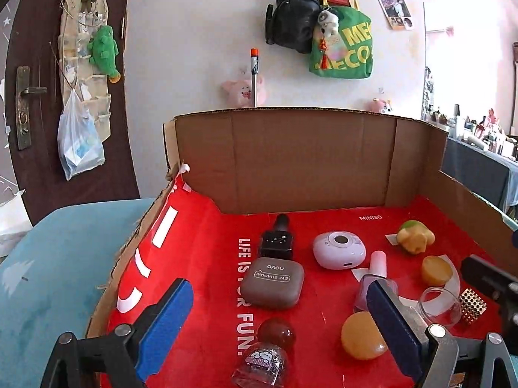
Can you tell me if the brown eyeshadow case near <273, 282> is too wide for a gripper that opens to 10 cm?
A: No
B: Yes
Answer:
A
The spot occupied by the brown eyeshadow case near <273, 282> is where the dark nail polish bottle near <277, 241> needs to end up; what move in the camera's left/right, up/down and forward/back directions gets it there?
A: left 0.3 cm, then up 2.8 cm, then back 4.6 cm
B: left 0.3 cm, then down 2.8 cm, then back 4.6 cm
Answer:
B
